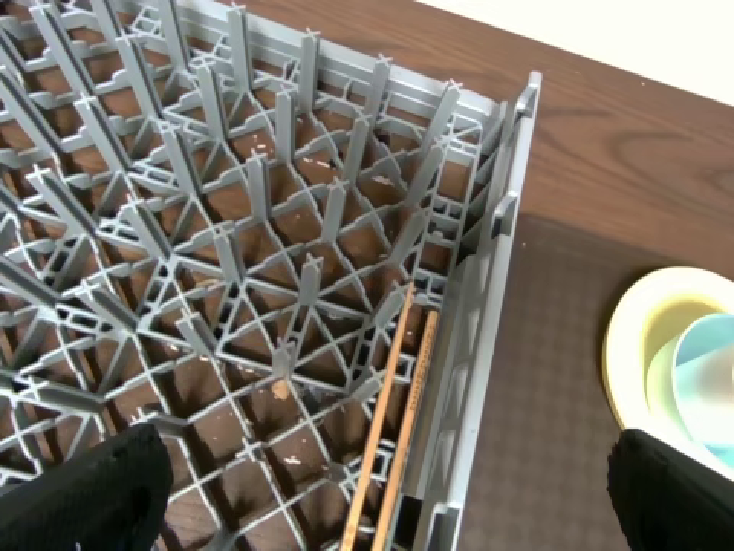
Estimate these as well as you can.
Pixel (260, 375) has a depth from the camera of 345 millimetres.
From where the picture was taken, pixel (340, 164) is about 407 millimetres away.
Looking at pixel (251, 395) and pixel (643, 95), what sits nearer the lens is pixel (251, 395).
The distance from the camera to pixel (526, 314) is 394 millimetres.
